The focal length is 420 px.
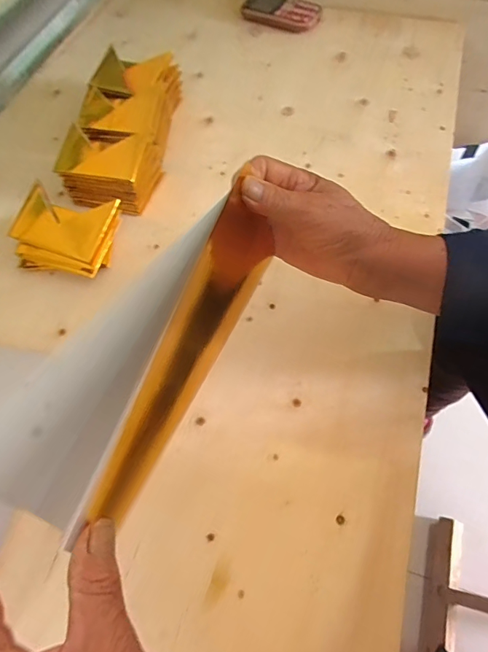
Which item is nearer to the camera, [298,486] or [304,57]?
[298,486]

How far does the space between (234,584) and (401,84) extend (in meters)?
0.68

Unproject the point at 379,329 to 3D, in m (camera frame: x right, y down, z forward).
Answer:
(0.137, 0.003, 0.425)

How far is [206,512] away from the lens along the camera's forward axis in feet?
1.17

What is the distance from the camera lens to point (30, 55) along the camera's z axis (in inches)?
28.52

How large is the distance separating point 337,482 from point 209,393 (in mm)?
139

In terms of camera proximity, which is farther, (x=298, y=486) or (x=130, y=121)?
(x=130, y=121)

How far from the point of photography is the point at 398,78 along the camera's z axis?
0.64 m

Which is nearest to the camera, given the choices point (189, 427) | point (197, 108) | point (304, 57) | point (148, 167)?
point (189, 427)

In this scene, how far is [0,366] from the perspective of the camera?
0.41 metres

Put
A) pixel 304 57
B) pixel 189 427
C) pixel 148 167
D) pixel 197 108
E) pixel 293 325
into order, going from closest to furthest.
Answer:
1. pixel 189 427
2. pixel 293 325
3. pixel 148 167
4. pixel 197 108
5. pixel 304 57

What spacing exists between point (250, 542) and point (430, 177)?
45.9 cm

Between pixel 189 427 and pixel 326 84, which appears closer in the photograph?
pixel 189 427

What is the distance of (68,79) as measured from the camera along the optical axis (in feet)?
2.19

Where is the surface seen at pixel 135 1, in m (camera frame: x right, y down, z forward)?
(-0.201, -0.597, 0.777)

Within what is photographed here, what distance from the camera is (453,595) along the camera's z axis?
25.09 inches

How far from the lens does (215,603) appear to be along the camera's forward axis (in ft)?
1.07

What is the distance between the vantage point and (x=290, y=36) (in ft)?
2.30

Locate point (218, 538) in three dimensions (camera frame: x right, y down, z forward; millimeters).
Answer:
(-21, 175, 347)

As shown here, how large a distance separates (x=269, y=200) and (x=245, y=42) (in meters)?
0.56

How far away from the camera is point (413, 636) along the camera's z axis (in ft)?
2.10

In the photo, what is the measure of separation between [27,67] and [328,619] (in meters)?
0.89

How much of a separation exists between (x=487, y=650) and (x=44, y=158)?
925 mm
